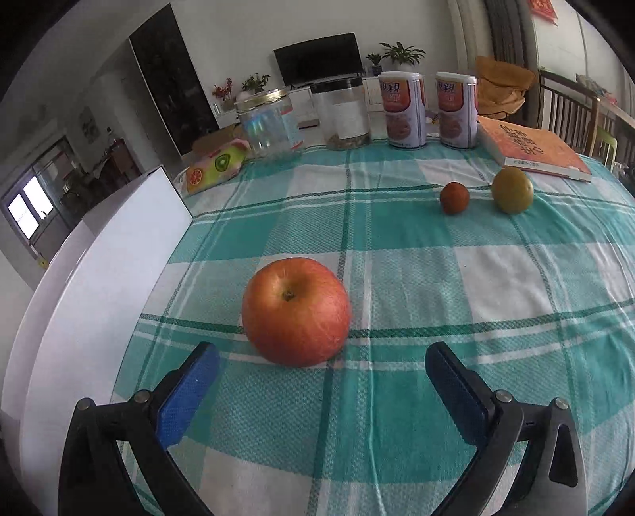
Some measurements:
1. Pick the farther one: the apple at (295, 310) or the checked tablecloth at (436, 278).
checked tablecloth
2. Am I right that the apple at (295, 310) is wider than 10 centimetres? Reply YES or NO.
NO
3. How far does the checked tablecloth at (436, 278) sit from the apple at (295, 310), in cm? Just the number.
11.2
